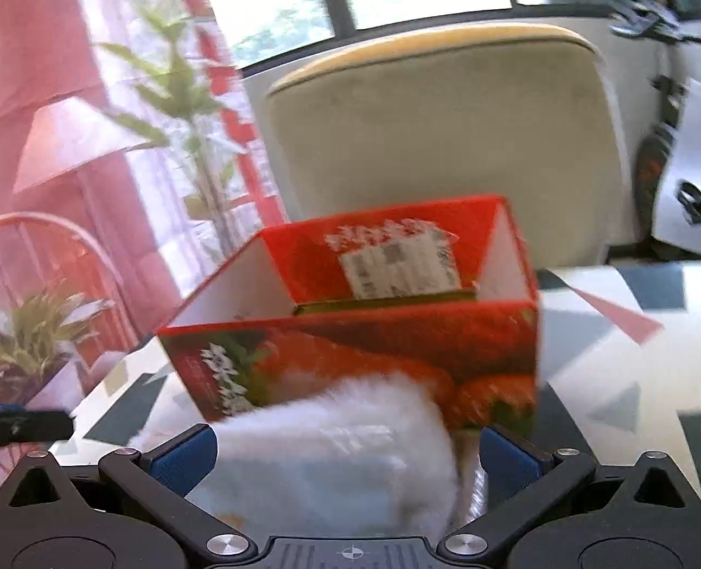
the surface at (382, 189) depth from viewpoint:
0.49 m.
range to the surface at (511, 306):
0.23 m.
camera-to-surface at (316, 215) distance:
0.57 m.
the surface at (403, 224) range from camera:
0.46 m.
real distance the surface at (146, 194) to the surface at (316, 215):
0.34 m.
